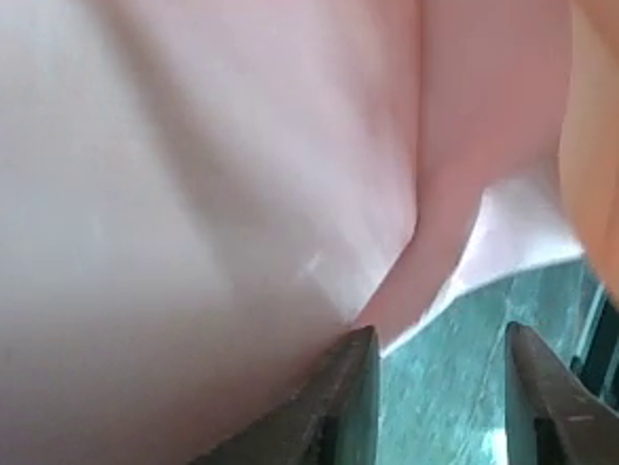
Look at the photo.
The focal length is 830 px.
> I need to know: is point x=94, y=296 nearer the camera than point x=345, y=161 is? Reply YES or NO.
YES
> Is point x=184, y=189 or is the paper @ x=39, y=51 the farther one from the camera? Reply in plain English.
My answer is point x=184, y=189.
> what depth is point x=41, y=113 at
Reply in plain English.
Close to 12 centimeters.
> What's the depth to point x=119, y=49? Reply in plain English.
It's about 13 centimeters away.
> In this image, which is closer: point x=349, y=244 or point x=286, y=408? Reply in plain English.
That's point x=286, y=408.
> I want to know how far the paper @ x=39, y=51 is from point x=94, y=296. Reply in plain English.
approx 4 centimeters
